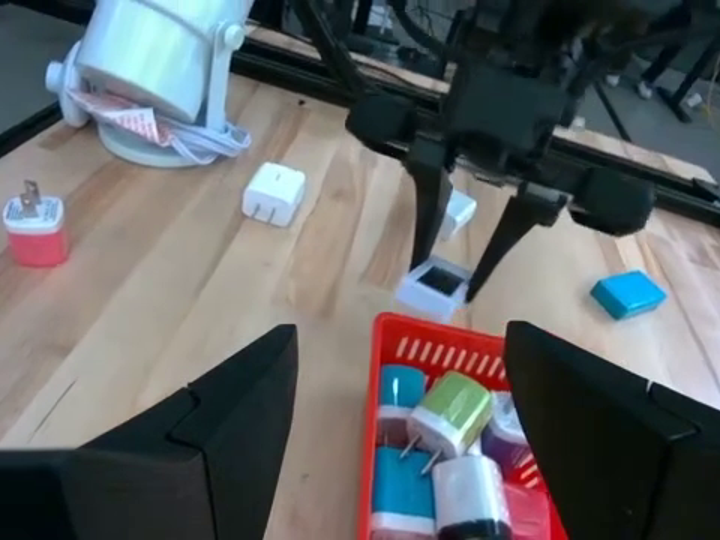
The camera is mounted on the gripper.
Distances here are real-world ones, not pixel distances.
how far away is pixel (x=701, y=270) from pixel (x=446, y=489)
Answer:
44.9 centimetres
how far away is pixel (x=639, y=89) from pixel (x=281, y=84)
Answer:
398.1 centimetres
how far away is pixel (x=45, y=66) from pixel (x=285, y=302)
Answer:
234.4 centimetres
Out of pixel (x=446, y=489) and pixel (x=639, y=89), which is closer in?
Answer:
pixel (x=446, y=489)
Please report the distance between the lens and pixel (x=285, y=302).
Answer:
33.8 centimetres
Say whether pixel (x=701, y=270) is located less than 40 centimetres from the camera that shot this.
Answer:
no
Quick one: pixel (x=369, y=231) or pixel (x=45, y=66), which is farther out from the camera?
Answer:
pixel (x=45, y=66)
